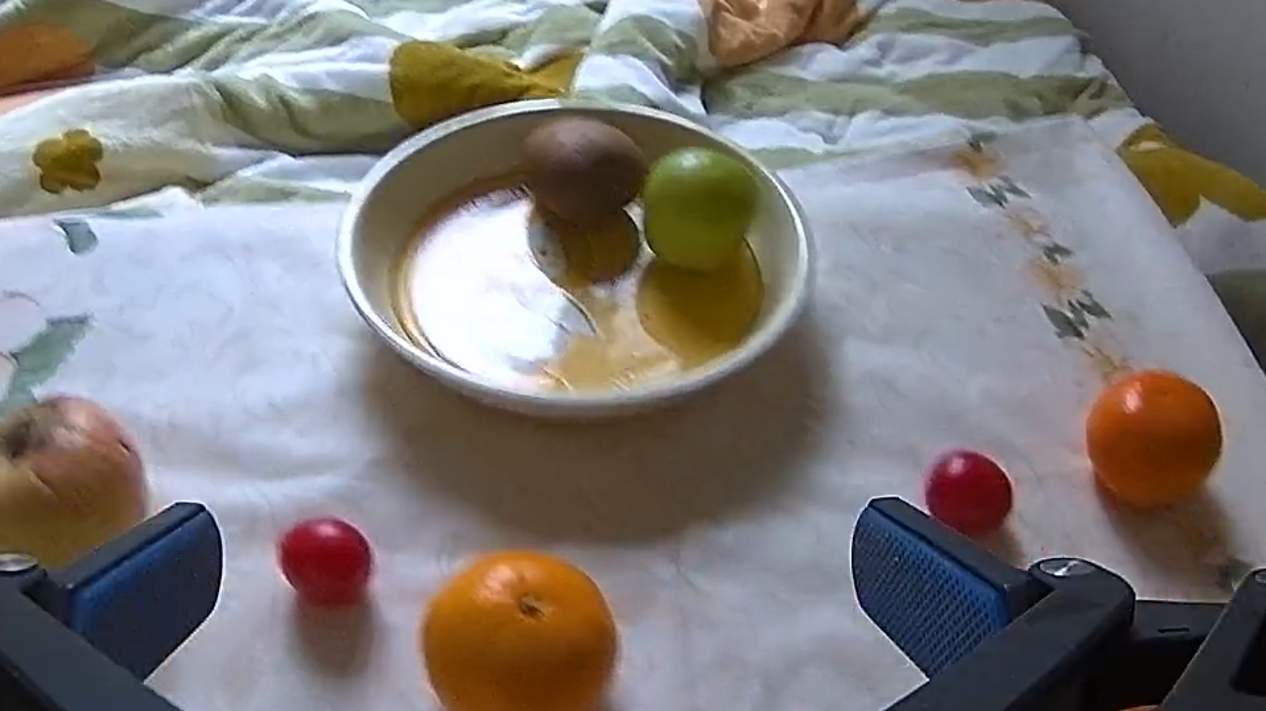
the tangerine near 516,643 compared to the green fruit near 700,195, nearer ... tangerine
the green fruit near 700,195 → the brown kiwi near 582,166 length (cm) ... 5.8
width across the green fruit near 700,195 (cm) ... 4.7
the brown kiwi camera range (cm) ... 42.8
